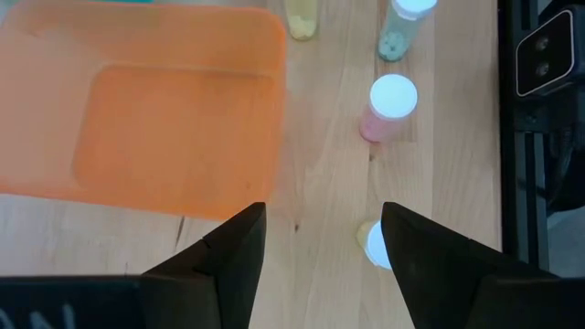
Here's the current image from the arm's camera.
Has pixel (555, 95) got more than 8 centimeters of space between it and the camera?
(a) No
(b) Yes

(b) Yes

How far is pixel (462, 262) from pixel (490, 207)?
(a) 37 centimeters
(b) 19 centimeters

(b) 19 centimeters

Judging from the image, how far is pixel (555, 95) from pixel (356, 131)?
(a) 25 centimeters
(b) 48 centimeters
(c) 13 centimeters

(c) 13 centimeters

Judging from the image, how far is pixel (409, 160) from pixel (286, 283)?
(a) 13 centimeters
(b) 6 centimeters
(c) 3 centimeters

(a) 13 centimeters

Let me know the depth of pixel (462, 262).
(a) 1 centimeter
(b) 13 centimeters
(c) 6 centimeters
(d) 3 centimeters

(c) 6 centimeters

